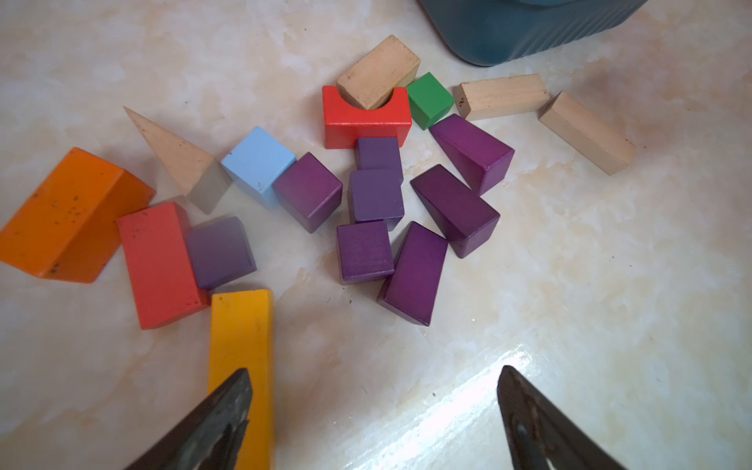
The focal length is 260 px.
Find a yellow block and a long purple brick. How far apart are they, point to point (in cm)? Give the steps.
Yellow block: pixel (241, 310), depth ≈ 14.1 cm
Long purple brick: pixel (479, 154), depth ≈ 18.7 cm
Difference across the image ≈ 17.2 cm
Depth difference = 18.7 - 14.1 = 4.6 cm
Distance = √(difference across the image² + depth difference²) = √(17.2² + 4.6²) = 17.8 cm
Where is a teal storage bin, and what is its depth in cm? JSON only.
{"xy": [492, 31], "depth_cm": 19.7}
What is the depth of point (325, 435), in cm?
14.6
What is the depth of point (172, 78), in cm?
18.9
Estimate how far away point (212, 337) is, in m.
0.136
